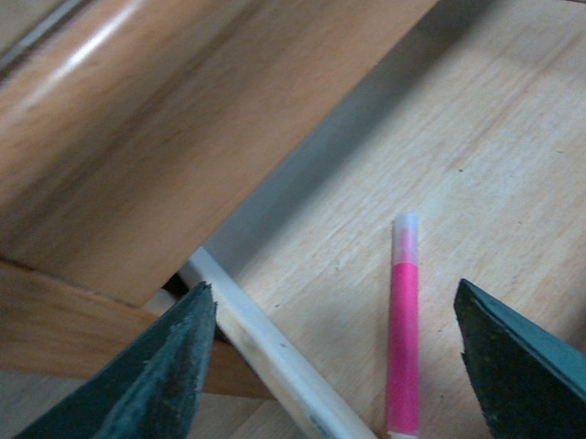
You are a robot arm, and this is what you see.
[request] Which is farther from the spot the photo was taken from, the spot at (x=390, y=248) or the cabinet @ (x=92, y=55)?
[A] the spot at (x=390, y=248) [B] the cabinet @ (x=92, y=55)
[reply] A
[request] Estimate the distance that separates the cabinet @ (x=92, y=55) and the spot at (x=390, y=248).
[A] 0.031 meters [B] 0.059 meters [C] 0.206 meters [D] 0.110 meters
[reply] C
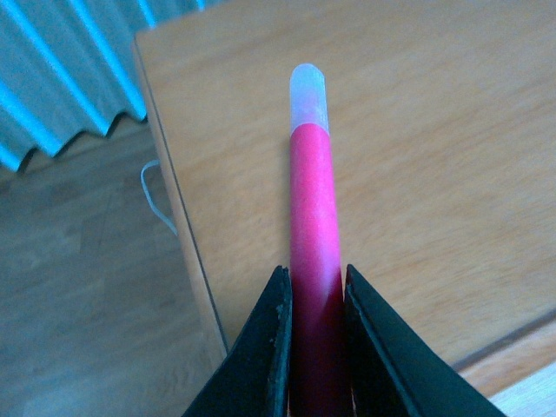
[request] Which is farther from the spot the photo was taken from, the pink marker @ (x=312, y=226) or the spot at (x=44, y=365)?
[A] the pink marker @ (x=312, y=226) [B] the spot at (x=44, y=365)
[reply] B
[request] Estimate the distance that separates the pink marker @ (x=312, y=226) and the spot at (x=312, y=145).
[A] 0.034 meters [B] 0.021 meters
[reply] A
